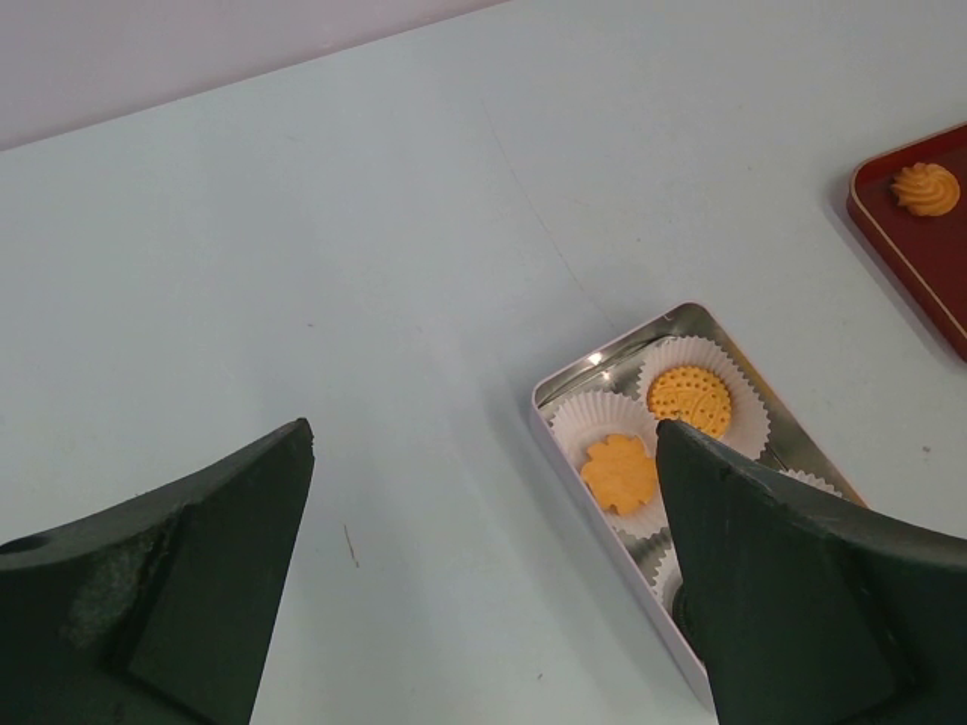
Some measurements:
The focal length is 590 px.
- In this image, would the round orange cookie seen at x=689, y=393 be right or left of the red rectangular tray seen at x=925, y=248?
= left
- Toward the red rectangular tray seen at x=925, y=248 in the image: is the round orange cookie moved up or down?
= up
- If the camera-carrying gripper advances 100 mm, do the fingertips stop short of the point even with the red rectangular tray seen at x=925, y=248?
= Yes.
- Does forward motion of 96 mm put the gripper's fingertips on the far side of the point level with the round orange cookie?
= No.
